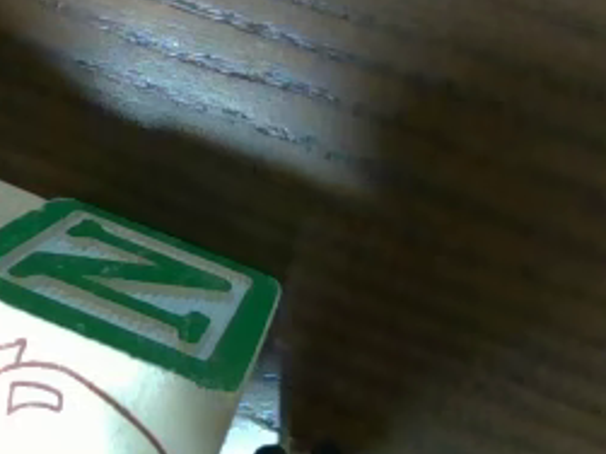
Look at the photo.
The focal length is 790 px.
Estimate the camera's range to the spot at (370, 423). [centimeters]

9.8 centimetres.

Along the viewing direction, how far away is the spot at (551, 358), in centimeters?

9.3 centimetres.

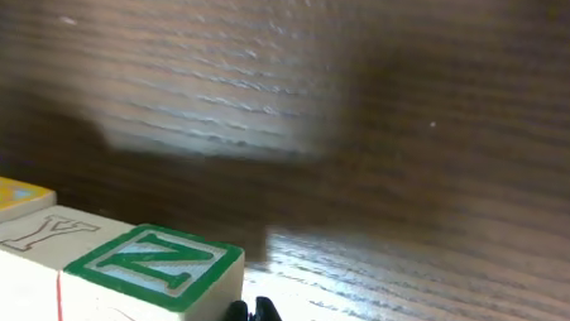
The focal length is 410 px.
Estimate the camera's range to the spot at (53, 195). [centimeters]

10.9 centimetres.

Along the viewing direction, how far away is the spot at (564, 292), in centimeters?

10.8 centimetres.

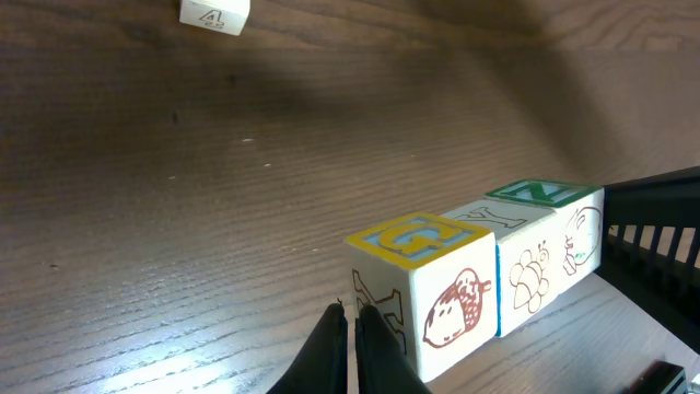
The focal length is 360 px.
Estimate the camera's range to the spot at (12, 135). [centimeters]

15.0 centimetres.

Along the viewing direction, how far away is the spot at (626, 195), in centimeters?

11.7 centimetres.

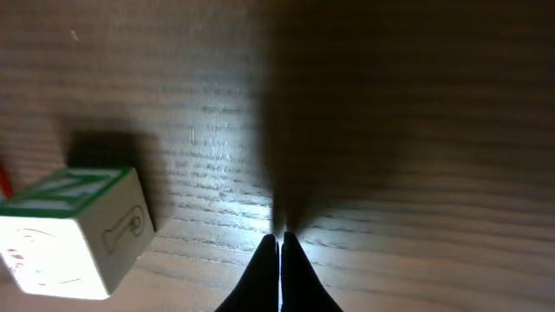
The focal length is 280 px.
Estimate the camera's range to the spot at (100, 41). [centimeters]

7.9 centimetres.

Along the viewing direction, how far away is the spot at (449, 33), in centimeters?

6.7 centimetres.

